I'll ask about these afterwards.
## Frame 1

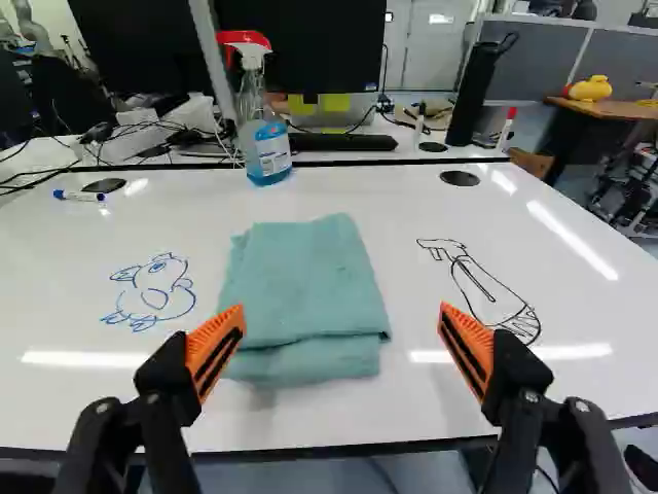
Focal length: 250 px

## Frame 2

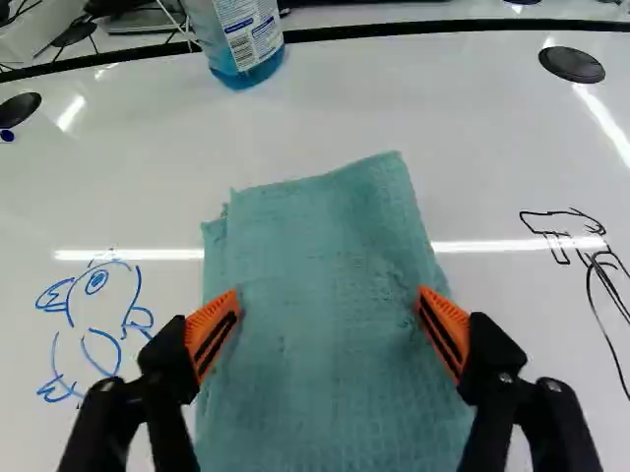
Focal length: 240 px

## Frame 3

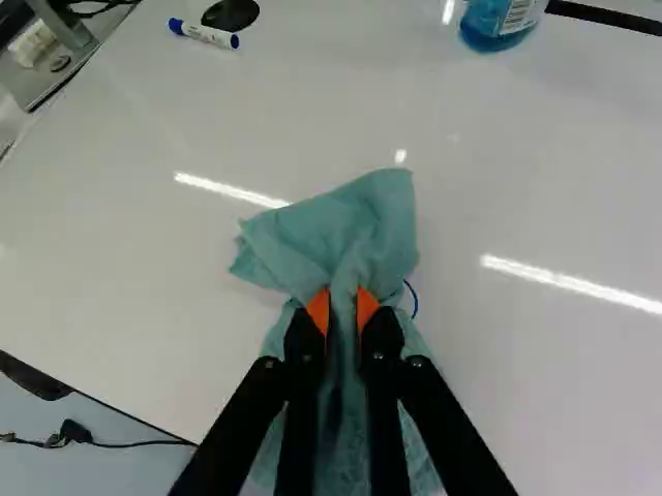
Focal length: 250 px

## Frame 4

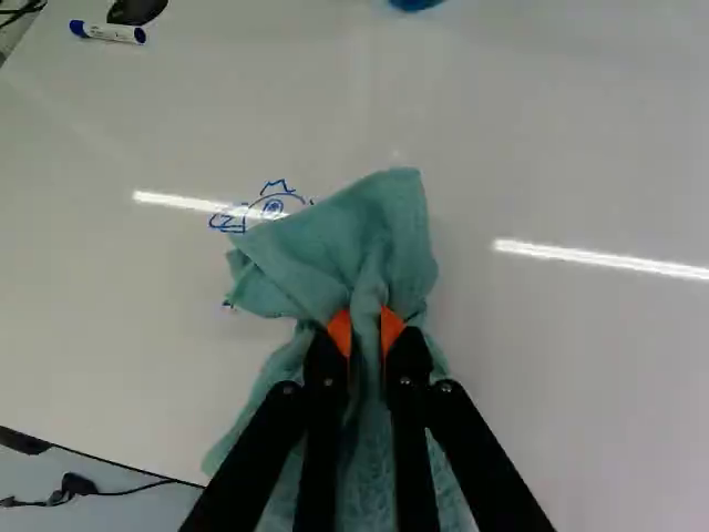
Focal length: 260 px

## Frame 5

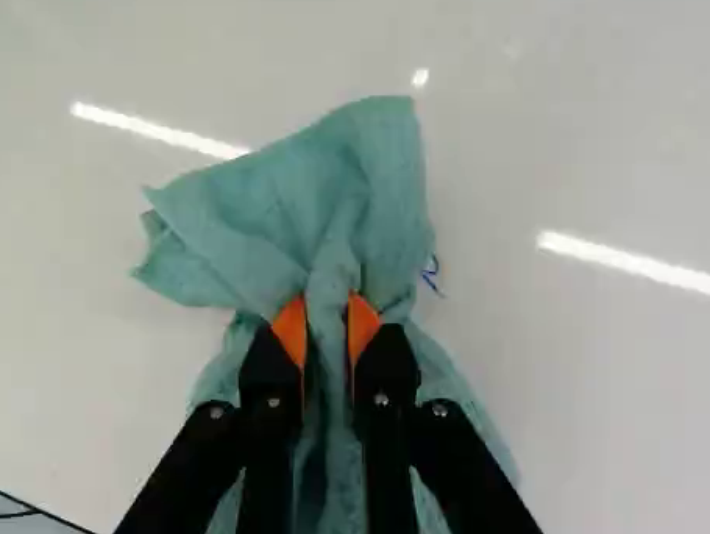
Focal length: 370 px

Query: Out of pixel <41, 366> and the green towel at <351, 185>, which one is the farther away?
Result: pixel <41, 366>
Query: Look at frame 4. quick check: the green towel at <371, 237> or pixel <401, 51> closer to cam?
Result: the green towel at <371, 237>
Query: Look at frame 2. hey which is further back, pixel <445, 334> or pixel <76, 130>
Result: pixel <76, 130>
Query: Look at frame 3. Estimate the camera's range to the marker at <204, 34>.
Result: 33.6 cm
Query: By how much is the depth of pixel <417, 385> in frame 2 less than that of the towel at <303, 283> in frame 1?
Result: 15.7 cm
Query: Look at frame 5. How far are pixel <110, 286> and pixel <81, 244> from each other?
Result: 3.5 cm
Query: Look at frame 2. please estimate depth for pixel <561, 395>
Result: 9.3 cm
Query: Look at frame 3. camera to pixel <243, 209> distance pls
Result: 25.4 cm
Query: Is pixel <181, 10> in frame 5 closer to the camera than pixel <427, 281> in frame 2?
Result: no
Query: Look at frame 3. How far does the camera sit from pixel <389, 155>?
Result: 26.4 cm
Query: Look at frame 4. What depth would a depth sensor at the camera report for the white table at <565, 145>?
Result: 23.7 cm
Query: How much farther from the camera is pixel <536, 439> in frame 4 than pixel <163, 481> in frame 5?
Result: 7.9 cm
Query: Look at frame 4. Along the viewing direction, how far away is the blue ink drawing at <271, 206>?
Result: 24.2 cm
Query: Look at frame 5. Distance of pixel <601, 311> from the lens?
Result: 21.4 cm
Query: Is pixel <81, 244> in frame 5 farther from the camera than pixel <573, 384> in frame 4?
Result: yes
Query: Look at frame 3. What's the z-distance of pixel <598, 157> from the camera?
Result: 24.6 cm
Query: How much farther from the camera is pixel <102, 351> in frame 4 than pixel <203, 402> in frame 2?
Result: 5.4 cm
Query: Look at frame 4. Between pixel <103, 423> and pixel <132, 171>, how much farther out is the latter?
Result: 6.4 cm
